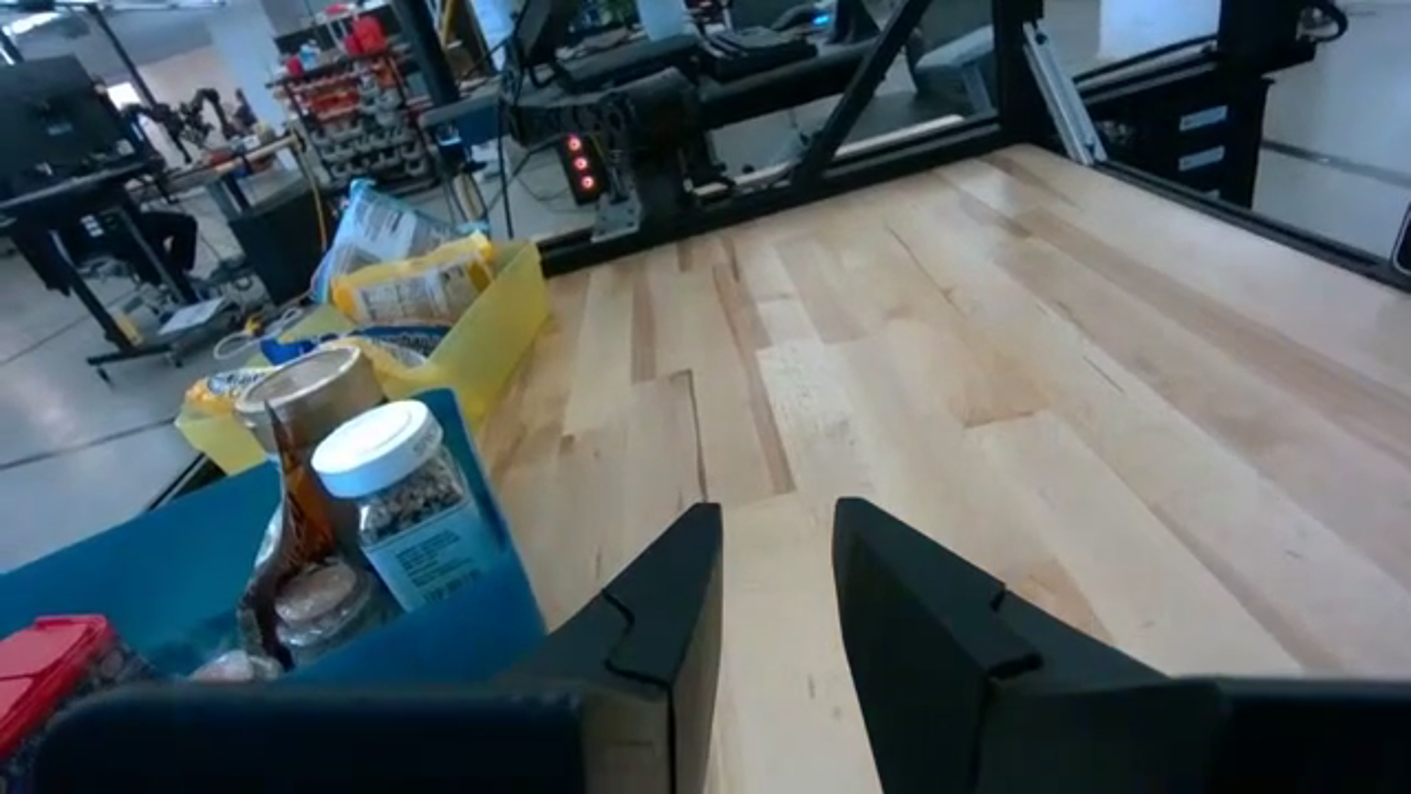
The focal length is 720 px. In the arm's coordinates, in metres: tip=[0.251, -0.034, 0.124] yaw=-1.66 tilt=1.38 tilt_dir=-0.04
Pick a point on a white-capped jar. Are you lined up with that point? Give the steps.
White-capped jar: at (408, 499)
Spot straight below the gripper: below the image
Offset right in the image ≈ -0.143 m
Offset up in the image ≈ 0.123 m
Image right, in the arm's axes = (cos(yaw), sin(yaw)) = (cos(-1.66), sin(-1.66)) = (-0.089, -0.996)
Image up, in the arm's axes = (-sin(yaw), cos(yaw)) = (0.996, -0.089)
Move = offset right * image right + offset up * image up = -0.143 * (-0.089, -0.996) + 0.123 * (0.996, -0.089) = (0.135, 0.131) m
Target = tip + move = (0.251, -0.034) + (0.135, 0.131) = (0.386, 0.097) m
Length of the move = sqrt(0.135^2 + 0.131^2) = 0.188 m
Lined up (within 0.02 m)? 0.188 >= 0.02, so no
